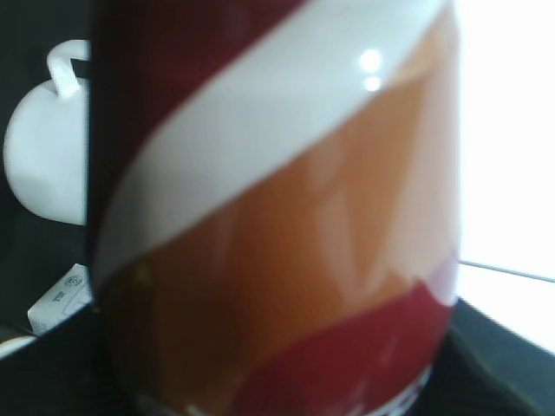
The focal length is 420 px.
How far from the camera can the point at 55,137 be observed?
0.221 meters

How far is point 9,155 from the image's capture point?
0.211m

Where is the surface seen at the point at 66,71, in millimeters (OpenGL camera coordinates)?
(-109, 62, -219)

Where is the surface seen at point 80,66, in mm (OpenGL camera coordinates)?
(-106, 67, -228)

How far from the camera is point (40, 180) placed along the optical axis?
220mm

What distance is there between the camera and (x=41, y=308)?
0.771ft

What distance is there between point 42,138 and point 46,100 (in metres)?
0.019

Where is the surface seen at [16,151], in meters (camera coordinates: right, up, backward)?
(-0.130, 0.020, -0.212)

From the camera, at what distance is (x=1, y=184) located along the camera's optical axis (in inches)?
8.35

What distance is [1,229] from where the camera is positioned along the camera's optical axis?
0.701ft

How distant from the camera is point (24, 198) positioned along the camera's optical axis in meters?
0.219

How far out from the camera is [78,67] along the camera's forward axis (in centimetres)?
22.7

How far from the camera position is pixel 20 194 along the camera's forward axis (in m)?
0.217
